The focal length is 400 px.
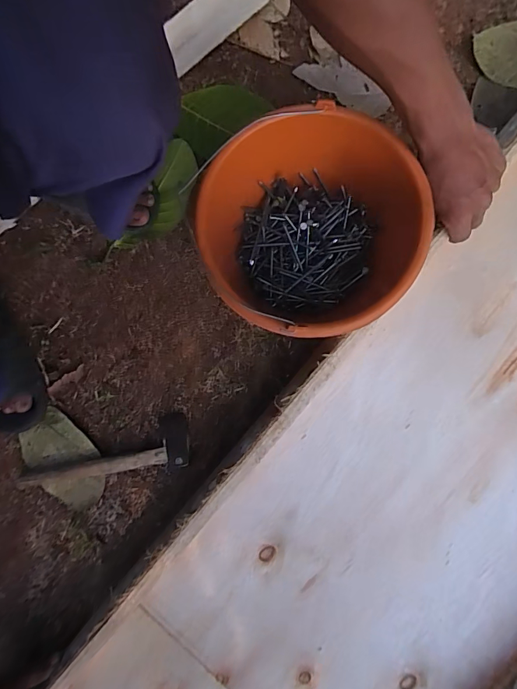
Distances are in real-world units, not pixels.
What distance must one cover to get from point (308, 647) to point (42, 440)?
0.49 metres

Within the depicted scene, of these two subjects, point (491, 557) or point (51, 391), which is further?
point (51, 391)

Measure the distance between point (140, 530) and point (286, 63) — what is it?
0.74 metres

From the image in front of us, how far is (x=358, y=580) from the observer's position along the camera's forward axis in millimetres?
554

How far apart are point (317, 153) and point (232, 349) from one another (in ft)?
0.94

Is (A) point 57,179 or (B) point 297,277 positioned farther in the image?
(B) point 297,277

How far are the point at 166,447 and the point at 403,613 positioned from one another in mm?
401

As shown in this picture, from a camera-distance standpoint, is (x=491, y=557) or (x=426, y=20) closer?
(x=426, y=20)

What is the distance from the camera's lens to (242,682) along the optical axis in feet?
1.88

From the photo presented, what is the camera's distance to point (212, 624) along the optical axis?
0.58 meters

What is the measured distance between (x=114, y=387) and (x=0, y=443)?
0.668 ft

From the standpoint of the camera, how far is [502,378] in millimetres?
533

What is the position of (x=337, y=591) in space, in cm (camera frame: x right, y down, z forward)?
(11.1, 34.5, 55.9)

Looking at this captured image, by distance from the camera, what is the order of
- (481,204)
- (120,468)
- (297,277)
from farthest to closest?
(120,468) → (297,277) → (481,204)

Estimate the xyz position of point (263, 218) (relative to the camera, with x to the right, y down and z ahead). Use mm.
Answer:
(7, -168, 530)

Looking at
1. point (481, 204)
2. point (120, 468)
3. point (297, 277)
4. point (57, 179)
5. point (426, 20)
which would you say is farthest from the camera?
point (120, 468)

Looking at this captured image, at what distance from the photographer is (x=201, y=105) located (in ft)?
1.97

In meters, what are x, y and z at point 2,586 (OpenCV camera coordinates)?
(-0.402, 0.381, 0.630)

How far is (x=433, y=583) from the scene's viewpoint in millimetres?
541

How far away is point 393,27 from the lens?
0.966 feet

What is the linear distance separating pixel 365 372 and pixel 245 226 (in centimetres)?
26.0

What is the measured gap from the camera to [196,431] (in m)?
0.60

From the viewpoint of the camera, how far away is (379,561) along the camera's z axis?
553 mm
